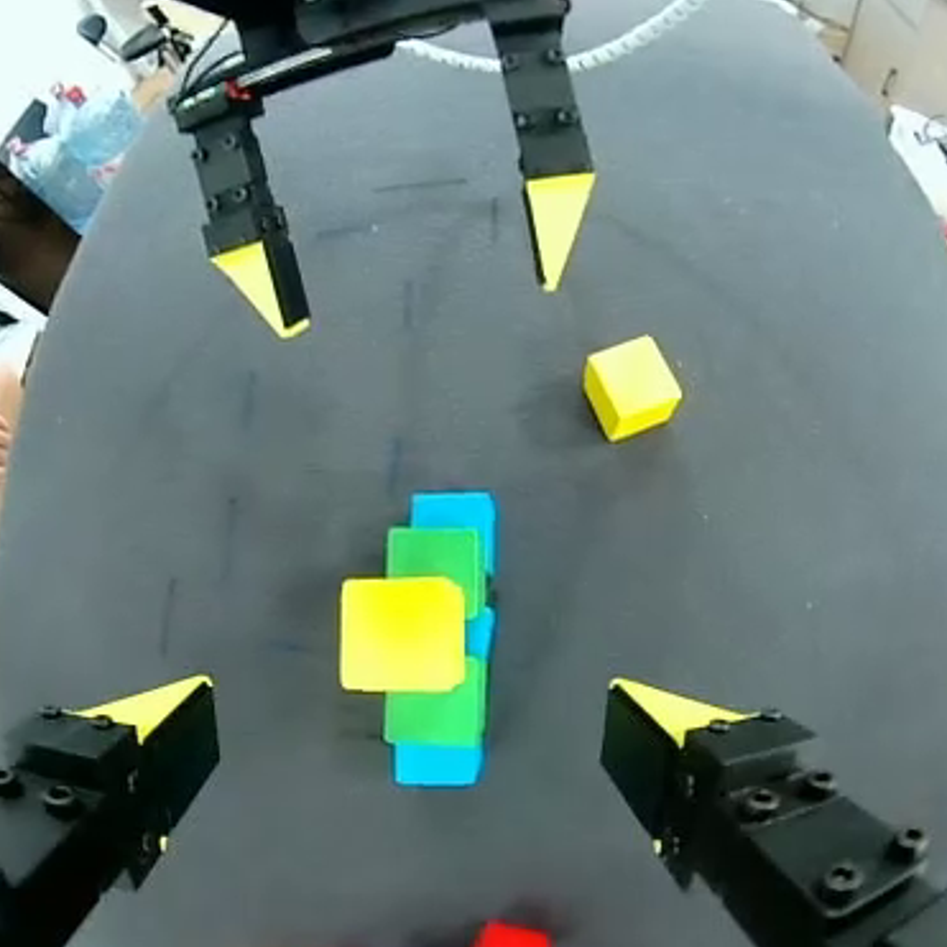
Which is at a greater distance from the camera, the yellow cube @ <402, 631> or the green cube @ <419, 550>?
The green cube

